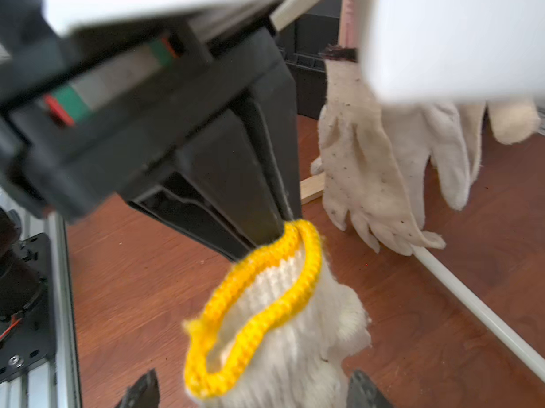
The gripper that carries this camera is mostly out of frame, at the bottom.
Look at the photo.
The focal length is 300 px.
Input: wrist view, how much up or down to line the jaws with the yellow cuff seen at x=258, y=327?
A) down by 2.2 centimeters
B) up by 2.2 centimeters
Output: B
